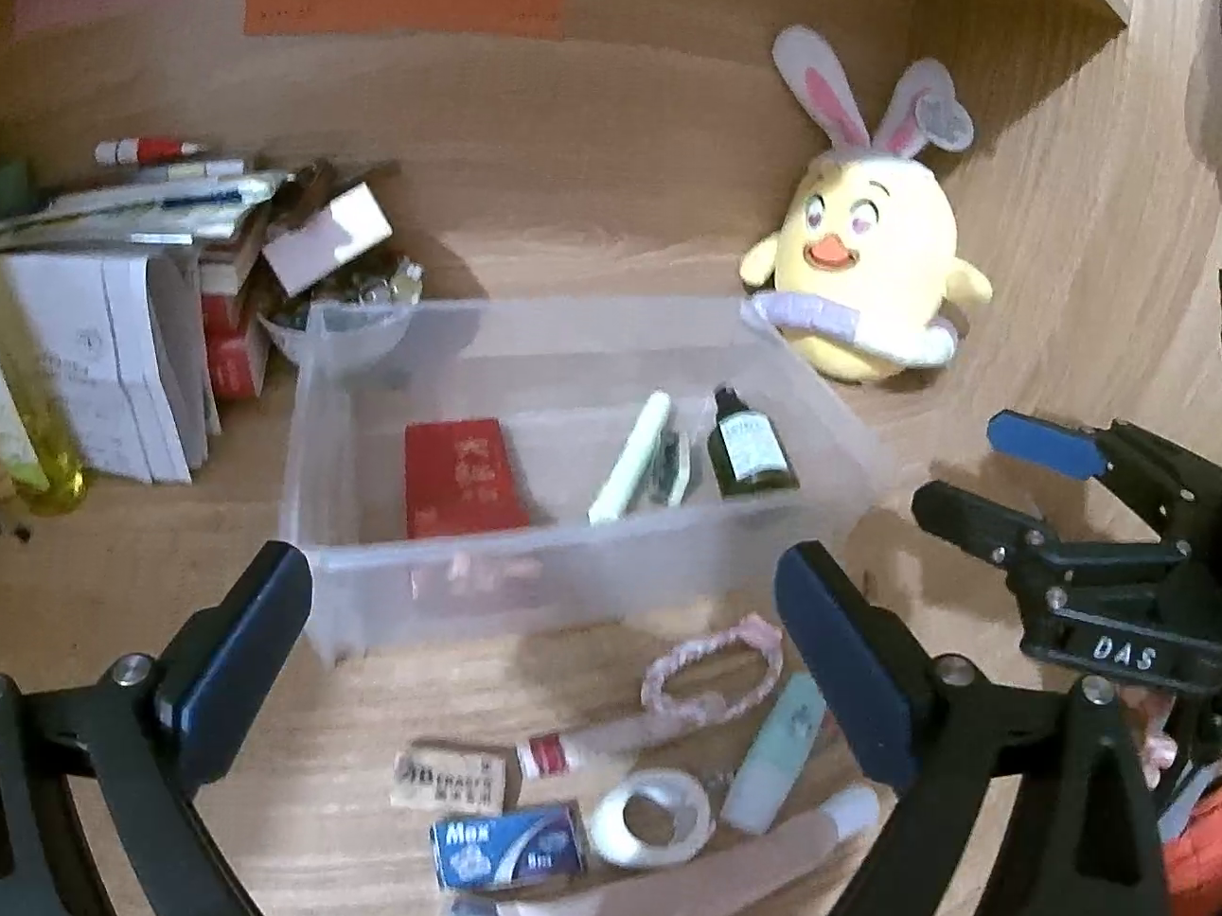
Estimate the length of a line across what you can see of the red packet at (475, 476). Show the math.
True span ~ 5.7 cm
Edge pixels: (404, 482), (515, 474)
Apparent span = sqrt((515 - 404)**2 + (482 - 474)**2) = 111 px
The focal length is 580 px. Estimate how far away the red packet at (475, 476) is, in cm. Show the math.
Distance = focal length * true span / apparent span = 580 * 5.7 / 111 = 29.8 cm
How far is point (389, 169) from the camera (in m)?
0.37
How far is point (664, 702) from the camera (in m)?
0.20
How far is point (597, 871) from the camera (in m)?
0.15
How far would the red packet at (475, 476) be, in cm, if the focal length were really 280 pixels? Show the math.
Distance = focal length * true span / apparent span = 280 * 5.7 / 111 = 14.4 cm
